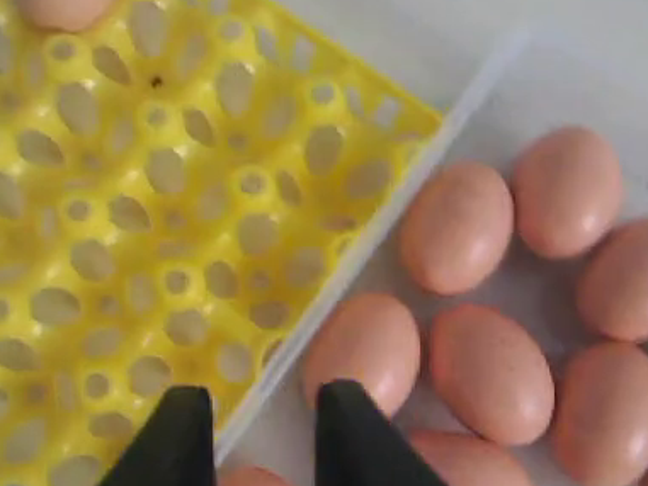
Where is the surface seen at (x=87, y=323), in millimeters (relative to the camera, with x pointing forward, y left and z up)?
(334, 96, -33)

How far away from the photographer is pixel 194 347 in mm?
332

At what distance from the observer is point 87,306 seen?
0.33m

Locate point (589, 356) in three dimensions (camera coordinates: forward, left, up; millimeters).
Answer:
(346, -104, -45)

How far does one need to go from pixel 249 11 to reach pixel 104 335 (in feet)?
0.50

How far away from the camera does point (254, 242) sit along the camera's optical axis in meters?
0.34

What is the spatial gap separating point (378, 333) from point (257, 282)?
0.05 metres

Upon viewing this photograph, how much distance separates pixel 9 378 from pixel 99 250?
2.36 inches

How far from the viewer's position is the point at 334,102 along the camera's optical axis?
1.140 ft

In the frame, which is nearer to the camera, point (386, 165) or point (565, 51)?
point (386, 165)

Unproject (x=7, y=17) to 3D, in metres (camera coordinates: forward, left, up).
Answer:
(0.333, 0.130, 0.092)

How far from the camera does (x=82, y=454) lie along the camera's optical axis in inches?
12.44

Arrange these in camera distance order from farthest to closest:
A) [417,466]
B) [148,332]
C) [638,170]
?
[638,170], [148,332], [417,466]

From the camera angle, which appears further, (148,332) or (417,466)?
(148,332)

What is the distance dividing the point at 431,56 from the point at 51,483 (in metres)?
0.25

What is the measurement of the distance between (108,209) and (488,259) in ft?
0.50

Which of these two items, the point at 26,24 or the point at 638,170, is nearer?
the point at 26,24

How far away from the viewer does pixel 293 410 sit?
0.35 metres

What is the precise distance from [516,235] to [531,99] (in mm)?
67

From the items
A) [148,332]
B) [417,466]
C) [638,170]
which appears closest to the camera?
[417,466]

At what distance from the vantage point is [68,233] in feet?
1.05

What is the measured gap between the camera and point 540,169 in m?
0.35

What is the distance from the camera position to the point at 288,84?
352 millimetres
